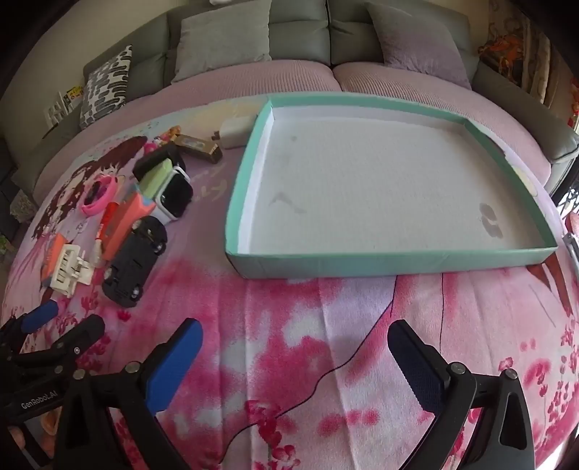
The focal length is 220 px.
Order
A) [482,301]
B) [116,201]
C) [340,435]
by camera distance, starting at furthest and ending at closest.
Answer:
[116,201] → [482,301] → [340,435]

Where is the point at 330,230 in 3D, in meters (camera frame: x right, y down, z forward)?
(0.026, -0.018, 0.155)

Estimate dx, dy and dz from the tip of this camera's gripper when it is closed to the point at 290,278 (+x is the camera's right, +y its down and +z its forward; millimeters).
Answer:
(-3, -23, 4)

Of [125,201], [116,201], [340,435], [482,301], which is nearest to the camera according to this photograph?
[340,435]

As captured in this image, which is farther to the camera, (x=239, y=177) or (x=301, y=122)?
(x=301, y=122)

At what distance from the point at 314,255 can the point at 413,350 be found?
6.7 centimetres

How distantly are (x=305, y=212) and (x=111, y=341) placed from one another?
0.184m

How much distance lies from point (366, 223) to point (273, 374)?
0.118 meters

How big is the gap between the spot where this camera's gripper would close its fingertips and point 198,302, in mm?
64

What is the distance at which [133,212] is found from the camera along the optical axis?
0.468 feet

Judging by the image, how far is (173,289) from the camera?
0.462ft

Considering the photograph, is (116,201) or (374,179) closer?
(374,179)

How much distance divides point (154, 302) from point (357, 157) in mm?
216

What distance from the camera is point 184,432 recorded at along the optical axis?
8.6 cm

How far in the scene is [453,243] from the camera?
0.460 feet

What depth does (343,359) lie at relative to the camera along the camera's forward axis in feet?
0.361

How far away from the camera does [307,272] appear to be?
0.415 ft

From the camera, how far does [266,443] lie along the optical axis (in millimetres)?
84

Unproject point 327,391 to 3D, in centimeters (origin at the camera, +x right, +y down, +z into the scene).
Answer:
(1.8, 7.1, 10.0)

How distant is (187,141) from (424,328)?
289mm

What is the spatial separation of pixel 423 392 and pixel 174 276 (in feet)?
0.546

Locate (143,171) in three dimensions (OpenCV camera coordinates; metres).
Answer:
(-0.160, -0.089, 0.186)

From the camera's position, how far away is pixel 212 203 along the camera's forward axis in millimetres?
185

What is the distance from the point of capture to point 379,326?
0.389 ft

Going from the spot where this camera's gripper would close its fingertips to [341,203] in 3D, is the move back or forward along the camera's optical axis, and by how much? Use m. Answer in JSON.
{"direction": "forward", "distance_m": 0.037}

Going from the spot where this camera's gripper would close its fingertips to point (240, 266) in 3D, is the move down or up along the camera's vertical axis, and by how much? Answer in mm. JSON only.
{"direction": "up", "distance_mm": 30}
